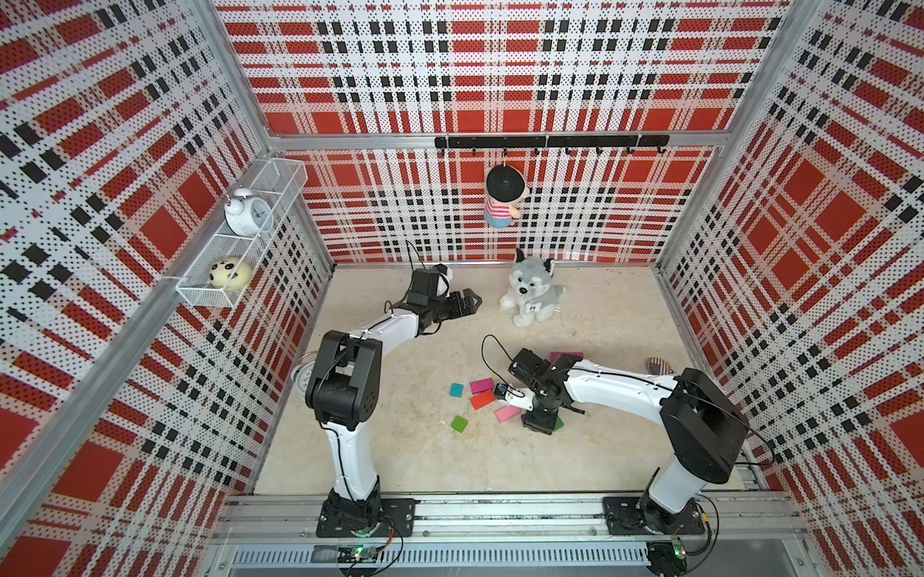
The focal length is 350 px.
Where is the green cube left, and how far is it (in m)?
(460, 424), 0.884 m
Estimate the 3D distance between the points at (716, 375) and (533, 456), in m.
0.60
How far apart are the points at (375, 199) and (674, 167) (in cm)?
87.8
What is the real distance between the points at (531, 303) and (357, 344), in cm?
56.0
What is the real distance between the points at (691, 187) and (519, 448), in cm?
89.7
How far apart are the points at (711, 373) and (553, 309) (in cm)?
48.6
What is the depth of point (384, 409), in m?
0.92
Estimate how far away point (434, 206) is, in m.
1.10
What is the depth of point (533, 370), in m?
0.71
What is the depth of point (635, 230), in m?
1.18
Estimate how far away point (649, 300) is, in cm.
113.2
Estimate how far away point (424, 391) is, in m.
0.94
